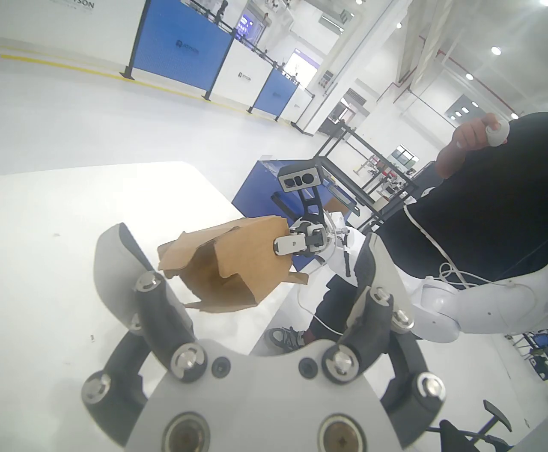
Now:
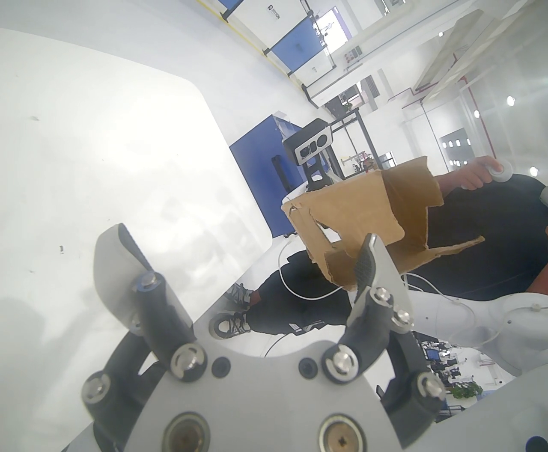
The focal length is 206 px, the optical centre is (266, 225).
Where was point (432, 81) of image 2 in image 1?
[411, 68]
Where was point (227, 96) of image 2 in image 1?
[227, 158]
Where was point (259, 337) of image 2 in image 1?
hidden
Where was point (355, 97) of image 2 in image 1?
[344, 112]
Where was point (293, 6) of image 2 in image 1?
[259, 65]
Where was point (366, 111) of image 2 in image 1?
[360, 119]
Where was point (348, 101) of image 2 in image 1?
[339, 118]
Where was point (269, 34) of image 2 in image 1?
[247, 95]
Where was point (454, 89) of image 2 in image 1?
[436, 65]
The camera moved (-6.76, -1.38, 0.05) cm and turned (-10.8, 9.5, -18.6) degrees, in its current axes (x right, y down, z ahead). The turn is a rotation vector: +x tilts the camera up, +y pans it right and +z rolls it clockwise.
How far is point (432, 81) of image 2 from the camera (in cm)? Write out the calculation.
Match in image 1: (411, 68)
Lens distortion: too large to triangulate
Depth ~ 562.0 cm
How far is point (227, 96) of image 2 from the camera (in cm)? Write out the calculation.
Match in image 1: (227, 158)
Lens distortion: small
Corrected for the turn = (227, 158) rotated by (10.8, -9.5, 18.6) degrees = (219, 92)
Disparity in x = 219 - 227 = -8 px, too small to triangulate
Depth ~ 225.5 cm
